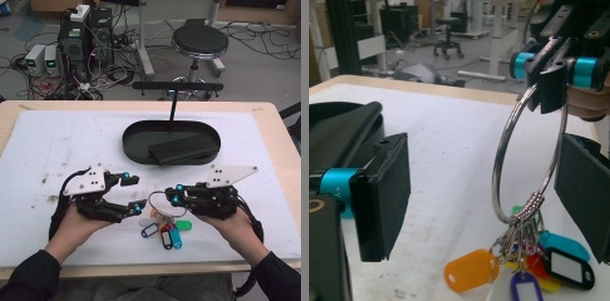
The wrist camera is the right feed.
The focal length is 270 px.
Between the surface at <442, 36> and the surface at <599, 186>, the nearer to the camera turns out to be the surface at <599, 186>.
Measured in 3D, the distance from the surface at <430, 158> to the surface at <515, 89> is 2.251 m.
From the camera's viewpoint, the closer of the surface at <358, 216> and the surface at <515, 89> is the surface at <358, 216>.
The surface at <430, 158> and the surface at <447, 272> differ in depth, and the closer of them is the surface at <447, 272>.
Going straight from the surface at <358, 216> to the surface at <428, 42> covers 4.224 m.
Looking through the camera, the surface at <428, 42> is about 3.959 m away.
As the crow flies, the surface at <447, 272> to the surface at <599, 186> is 0.153 m.
